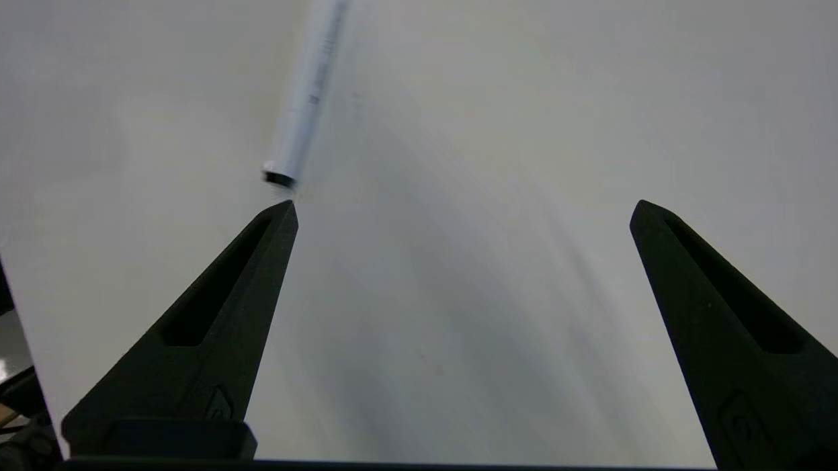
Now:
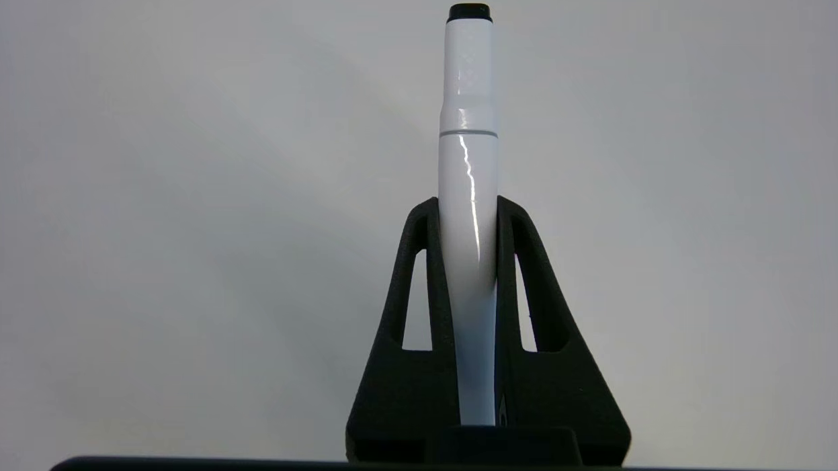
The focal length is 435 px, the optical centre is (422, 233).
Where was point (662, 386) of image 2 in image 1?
[580, 211]
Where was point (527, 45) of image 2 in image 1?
out of view
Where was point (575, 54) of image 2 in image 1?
out of view
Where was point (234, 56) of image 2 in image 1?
out of view
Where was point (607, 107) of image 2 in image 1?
out of view
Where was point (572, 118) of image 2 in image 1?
out of view
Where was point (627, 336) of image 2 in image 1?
[566, 161]
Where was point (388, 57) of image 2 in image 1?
out of view
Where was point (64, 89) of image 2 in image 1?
out of view
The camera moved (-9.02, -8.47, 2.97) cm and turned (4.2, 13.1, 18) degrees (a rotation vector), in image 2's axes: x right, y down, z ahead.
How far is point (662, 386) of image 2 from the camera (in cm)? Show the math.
In image 1: (580, 211)
Lens distortion: small
Without the rotation = (580, 211) rotated by (-4.2, -13.1, -18) degrees = (467, 213)
Shift in x = 467 − 662 = -195 px
Pixels from centre = 467 − 422 = 45 px
Depth = (focal length × move right − pixels from centre × move ahead) / shift = (435 × (-9.02) − 45 × 2.97) / (-195) = (-3923.7 − 133.65) / (-195) = -4057.35 / (-195) = 20.8 cm
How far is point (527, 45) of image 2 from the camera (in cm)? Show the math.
In image 1: out of view, so can't triangulate
Depth ≈ 26.5 cm
